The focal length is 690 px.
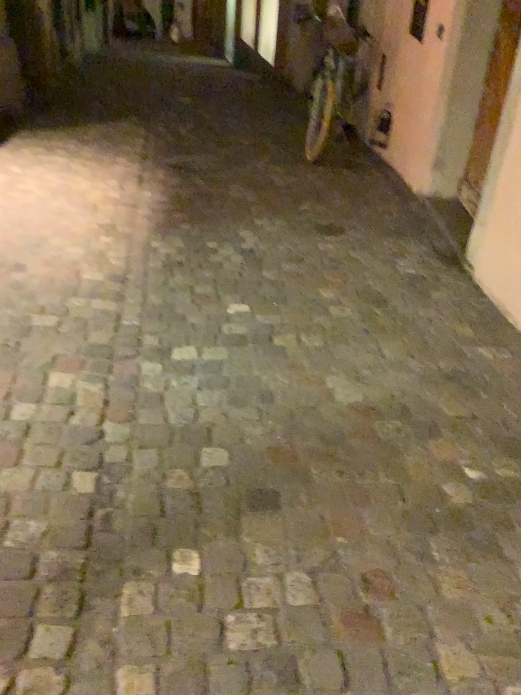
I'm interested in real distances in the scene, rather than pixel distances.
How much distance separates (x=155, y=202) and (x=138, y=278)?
3.56ft

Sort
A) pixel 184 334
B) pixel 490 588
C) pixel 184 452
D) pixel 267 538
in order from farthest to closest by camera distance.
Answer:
1. pixel 184 334
2. pixel 184 452
3. pixel 267 538
4. pixel 490 588

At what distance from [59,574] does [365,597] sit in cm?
70

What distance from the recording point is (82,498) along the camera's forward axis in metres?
1.84

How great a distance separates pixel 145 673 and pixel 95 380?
3.84ft

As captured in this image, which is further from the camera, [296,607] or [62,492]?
[62,492]

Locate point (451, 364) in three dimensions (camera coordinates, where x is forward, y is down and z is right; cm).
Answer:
(261, 6, 72)

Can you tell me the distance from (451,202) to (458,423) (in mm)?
2350

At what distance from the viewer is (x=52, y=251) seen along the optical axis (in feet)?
11.3

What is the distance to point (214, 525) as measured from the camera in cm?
179

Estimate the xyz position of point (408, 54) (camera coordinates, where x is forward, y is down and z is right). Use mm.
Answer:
(4572, -1963, 992)

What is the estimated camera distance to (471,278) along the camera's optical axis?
340 cm

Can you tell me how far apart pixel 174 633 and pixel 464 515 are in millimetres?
824

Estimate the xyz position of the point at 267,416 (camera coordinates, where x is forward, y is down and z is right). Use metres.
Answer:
(2.24, 0.22, 0.02)

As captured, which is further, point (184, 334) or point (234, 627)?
point (184, 334)

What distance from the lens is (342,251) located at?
371cm

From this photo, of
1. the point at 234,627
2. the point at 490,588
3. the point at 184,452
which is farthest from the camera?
the point at 184,452

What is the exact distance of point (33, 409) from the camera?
2.18 meters

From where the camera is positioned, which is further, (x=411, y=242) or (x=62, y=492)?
(x=411, y=242)

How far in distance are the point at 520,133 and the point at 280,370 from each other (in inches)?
58.4

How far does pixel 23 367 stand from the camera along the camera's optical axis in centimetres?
240

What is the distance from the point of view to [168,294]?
3.10 meters

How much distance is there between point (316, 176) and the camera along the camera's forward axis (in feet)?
15.6
